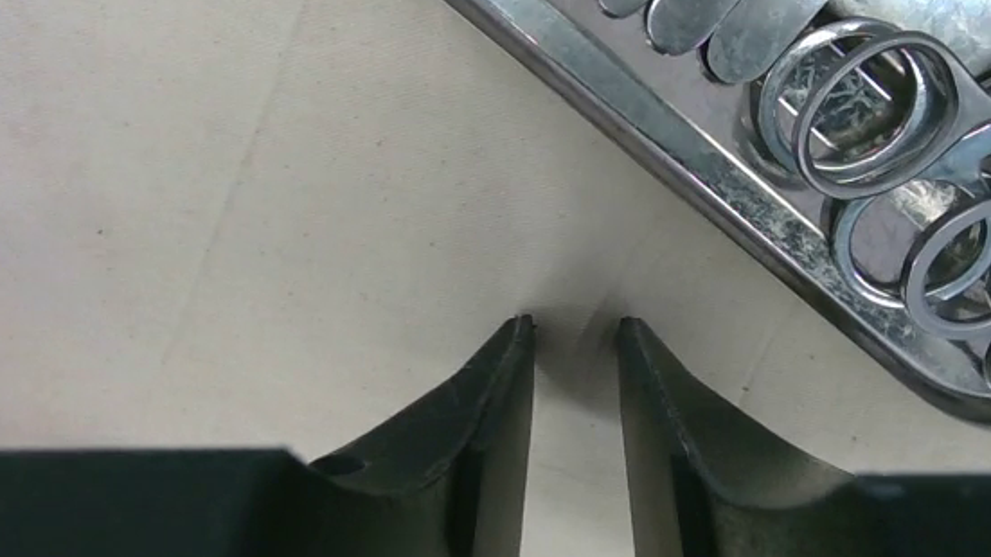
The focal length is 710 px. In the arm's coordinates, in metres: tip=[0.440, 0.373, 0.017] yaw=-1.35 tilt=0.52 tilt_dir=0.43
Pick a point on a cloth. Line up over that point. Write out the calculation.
Cloth: at (225, 167)
Where the gripper would land: (574, 335)
Error right in the image ≈ -0.070 m
Error up in the image ≈ 0.035 m
Image right, in the arm's axes = (cos(yaw), sin(yaw)) = (cos(-1.35), sin(-1.35)) = (0.219, -0.976)
Image up, in the arm's axes = (-sin(yaw), cos(yaw)) = (0.976, 0.219)
Move = error right × image right + error up × image up = -0.070 × (0.219, -0.976) + 0.035 × (0.976, 0.219) = (0.019, 0.076) m
Goal = tip + move = (0.440, 0.373) + (0.019, 0.076) = (0.459, 0.449) m
Length of the move = √(0.019² + 0.076²) = 0.078 m
Lined up before the move (within 0.02 m)? 0.078 ≥ 0.02, so no
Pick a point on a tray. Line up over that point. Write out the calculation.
Tray: at (585, 78)
Where the gripper would land: (574, 335)
Error right in the image ≈ 0.003 m
Error up in the image ≈ 0.055 m
Image right, in the arm's axes = (cos(yaw), sin(yaw)) = (cos(-1.35), sin(-1.35)) = (0.219, -0.976)
Image up, in the arm's axes = (-sin(yaw), cos(yaw)) = (0.976, 0.219)
Move = error right × image right + error up × image up = 0.003 × (0.219, -0.976) + 0.055 × (0.976, 0.219) = (0.054, 0.009) m
Goal = tip + move = (0.440, 0.373) + (0.054, 0.009) = (0.494, 0.382) m
Length of the move = √(0.054² + 0.009²) = 0.055 m
Lined up before the move (within 0.02 m)? 0.055 ≥ 0.02, so no
